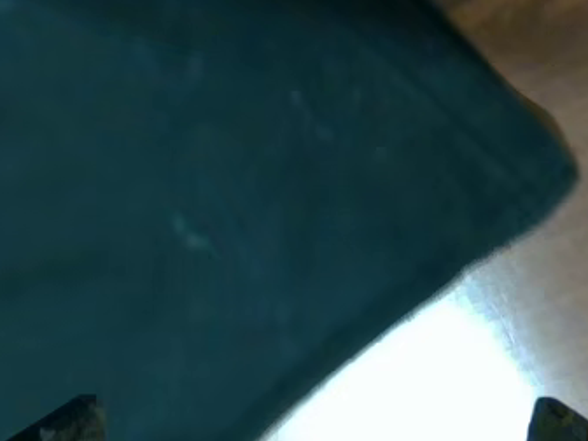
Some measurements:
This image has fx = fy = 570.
Camera distance of the surface at (88, 177)?
a) 0.654 m b) 0.347 m c) 0.098 m d) 0.184 m
d) 0.184 m
Tell me how far it is between the surface at (6, 70) and the surface at (482, 398).
a) 0.184 m b) 0.097 m c) 0.348 m
a) 0.184 m
Tell me how far into the scene the surface at (482, 398) sits, measured from the camera.
a) 0.184 m b) 0.100 m c) 0.030 m d) 0.054 m
a) 0.184 m
Let me know the depth of the surface at (317, 279).
a) 0.567 m b) 0.102 m c) 0.181 m d) 0.320 m
c) 0.181 m
Please report the distance between the lens and the surface at (198, 209).
a) 0.181 m b) 0.087 m
a) 0.181 m
Give an estimate of the distance between the surface at (88, 177) and the surface at (140, 39).
a) 0.265 m b) 0.047 m c) 0.149 m d) 0.084 m
b) 0.047 m
how far away is the surface at (140, 39) from the camera in this shot
a) 0.573 m b) 0.169 m c) 0.311 m
b) 0.169 m
How far apart are the surface at (301, 249) and the surface at (198, 209) in real space, point to point?
a) 0.016 m b) 0.007 m c) 0.076 m d) 0.035 m
d) 0.035 m
